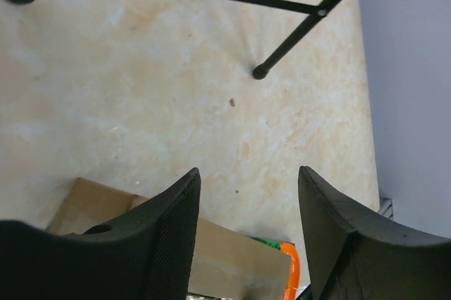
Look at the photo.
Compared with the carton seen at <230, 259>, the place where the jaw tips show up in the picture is higher.
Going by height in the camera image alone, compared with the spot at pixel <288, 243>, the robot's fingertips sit higher.
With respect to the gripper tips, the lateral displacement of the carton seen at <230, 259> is 1.6 centimeters left.
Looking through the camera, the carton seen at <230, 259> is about 23.2 centimeters away.
